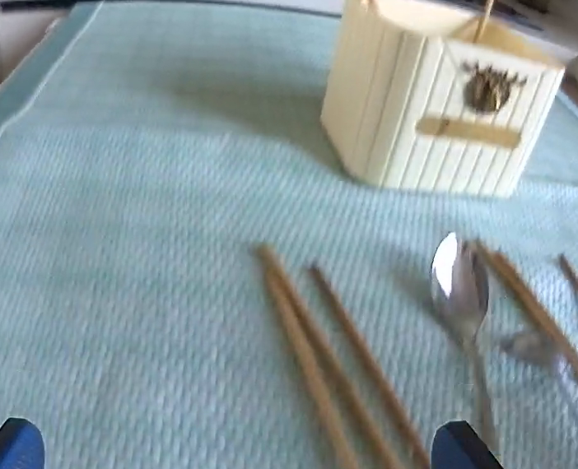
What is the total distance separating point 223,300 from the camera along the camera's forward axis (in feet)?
0.879

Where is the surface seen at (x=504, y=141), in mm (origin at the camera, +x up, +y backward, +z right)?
(75, -368, 168)

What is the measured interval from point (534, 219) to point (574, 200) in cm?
8.7

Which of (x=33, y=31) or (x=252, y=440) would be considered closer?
(x=252, y=440)

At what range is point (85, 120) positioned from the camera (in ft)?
1.280

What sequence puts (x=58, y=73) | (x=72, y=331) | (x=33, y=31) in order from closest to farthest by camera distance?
1. (x=72, y=331)
2. (x=58, y=73)
3. (x=33, y=31)

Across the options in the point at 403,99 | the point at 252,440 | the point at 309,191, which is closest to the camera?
the point at 252,440

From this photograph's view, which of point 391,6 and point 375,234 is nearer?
point 375,234

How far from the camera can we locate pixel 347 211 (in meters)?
0.354

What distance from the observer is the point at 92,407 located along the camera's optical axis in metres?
0.203

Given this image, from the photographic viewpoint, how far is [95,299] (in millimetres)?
252

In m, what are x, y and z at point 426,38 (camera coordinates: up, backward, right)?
(0.128, -0.305, 0.090)

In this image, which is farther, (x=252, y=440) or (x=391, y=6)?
(x=391, y=6)

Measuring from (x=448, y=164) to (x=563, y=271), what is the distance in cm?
12.0

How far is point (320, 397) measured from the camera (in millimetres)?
227

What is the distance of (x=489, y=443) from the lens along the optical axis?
22.2 centimetres

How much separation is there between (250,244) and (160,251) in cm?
5.5

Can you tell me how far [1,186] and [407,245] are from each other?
279 mm

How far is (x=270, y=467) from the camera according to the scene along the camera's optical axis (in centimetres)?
19.8

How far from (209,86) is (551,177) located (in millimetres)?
354

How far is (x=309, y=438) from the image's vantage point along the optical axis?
0.698ft

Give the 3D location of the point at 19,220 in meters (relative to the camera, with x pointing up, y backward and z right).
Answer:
(0.011, -0.288, -0.168)

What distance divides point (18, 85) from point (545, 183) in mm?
523
